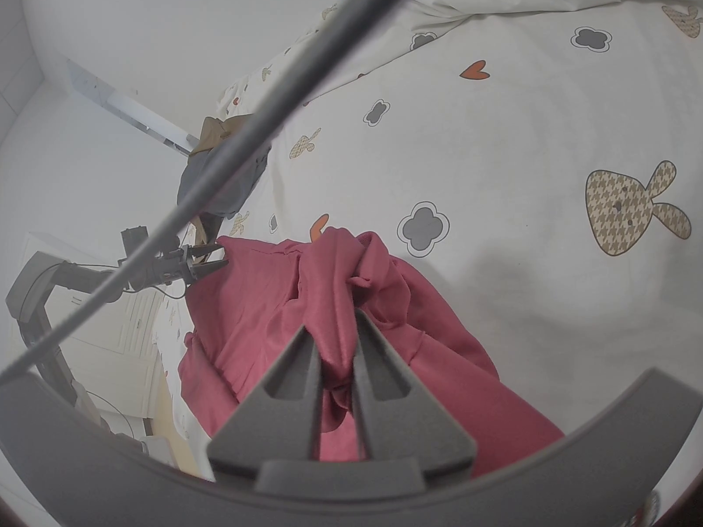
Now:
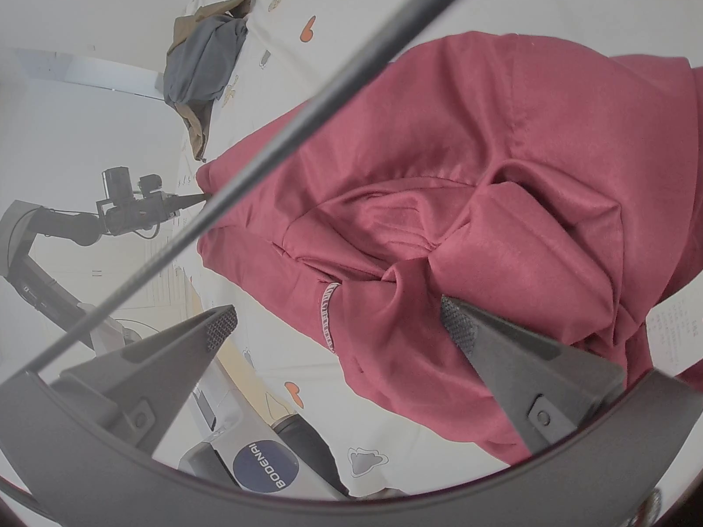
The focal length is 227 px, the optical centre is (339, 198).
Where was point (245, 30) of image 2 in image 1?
[266, 162]
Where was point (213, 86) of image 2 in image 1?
[225, 207]
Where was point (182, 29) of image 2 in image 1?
[208, 136]
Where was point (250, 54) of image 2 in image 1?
[264, 198]
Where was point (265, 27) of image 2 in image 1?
[283, 177]
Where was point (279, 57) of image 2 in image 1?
[283, 239]
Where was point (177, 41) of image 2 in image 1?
[201, 147]
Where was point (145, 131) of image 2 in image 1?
[165, 181]
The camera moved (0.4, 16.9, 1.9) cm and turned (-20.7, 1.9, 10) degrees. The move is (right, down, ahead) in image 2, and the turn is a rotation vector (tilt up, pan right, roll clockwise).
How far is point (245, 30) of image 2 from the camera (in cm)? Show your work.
Same point in image 1: (266, 162)
Lens distortion: too large to triangulate
Estimated depth ≈ 46.5 cm
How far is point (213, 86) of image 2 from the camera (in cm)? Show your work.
Same point in image 1: (225, 207)
Lens distortion: too large to triangulate
Estimated depth ≈ 49.7 cm
